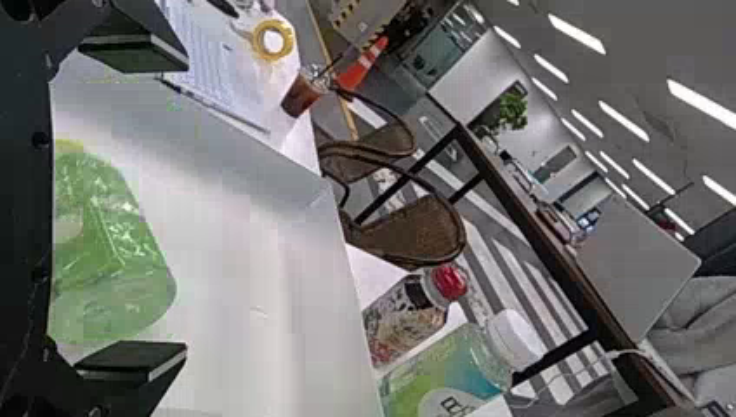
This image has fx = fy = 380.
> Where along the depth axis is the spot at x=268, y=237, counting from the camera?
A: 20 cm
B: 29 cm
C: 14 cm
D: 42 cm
D
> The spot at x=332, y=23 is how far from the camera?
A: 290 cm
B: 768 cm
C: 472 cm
B
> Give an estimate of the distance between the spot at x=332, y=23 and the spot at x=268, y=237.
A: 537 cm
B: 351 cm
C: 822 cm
C
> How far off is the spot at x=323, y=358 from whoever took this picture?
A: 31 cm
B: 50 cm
A
